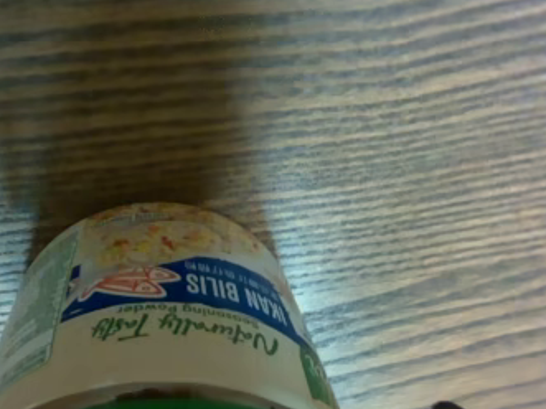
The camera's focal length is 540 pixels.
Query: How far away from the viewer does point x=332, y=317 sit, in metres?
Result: The depth of point x=332, y=317 is 0.146 metres.
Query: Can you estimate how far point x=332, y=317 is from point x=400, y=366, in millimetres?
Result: Between point x=400, y=366 and point x=332, y=317, the distance is 30 millimetres.
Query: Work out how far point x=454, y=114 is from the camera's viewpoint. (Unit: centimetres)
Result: Measured from the camera, point x=454, y=114 is 12.8 centimetres away.
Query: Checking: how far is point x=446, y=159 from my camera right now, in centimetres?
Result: In camera coordinates, point x=446, y=159 has a depth of 13.2 centimetres.
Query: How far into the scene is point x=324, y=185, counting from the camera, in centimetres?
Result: Measured from the camera, point x=324, y=185 is 12.8 centimetres away.
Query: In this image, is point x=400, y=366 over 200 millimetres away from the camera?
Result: no
